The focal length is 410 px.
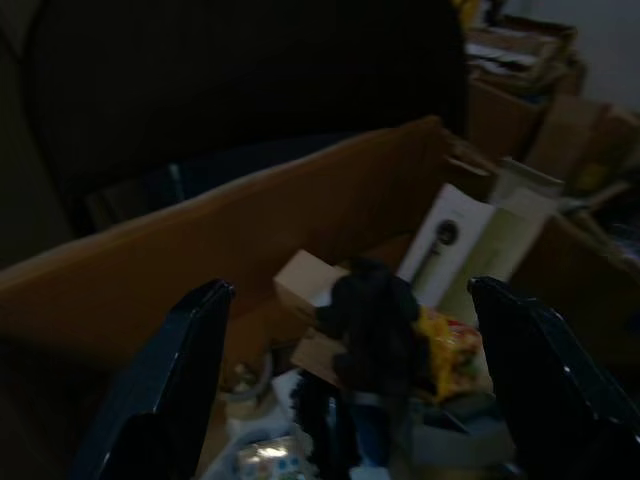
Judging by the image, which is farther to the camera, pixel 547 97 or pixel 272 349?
pixel 547 97

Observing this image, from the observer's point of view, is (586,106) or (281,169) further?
(586,106)

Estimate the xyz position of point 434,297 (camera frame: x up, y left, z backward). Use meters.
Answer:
(-0.055, -0.102, -0.376)

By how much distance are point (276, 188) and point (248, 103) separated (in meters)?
0.082

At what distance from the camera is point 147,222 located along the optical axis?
0.972 ft

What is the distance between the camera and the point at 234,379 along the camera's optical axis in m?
0.387

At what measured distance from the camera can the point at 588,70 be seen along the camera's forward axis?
1007mm

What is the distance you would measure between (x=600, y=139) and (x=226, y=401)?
0.907 m

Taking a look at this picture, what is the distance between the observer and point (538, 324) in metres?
0.081

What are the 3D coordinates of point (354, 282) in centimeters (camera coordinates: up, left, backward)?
(-3.5, -2.4, -32.3)

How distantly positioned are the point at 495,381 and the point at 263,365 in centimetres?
30.9

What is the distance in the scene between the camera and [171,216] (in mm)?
302

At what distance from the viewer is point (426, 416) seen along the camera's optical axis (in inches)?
11.09

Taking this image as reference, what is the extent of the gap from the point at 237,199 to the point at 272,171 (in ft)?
0.131

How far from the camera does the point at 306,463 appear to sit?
289 millimetres

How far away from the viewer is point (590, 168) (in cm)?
89.5

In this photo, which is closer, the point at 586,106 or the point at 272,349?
the point at 272,349

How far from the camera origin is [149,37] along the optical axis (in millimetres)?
318

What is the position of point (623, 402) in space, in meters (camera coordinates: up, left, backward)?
(-0.026, -0.048, -0.065)

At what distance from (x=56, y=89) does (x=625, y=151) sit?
3.447 feet

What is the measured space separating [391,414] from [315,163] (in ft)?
0.689
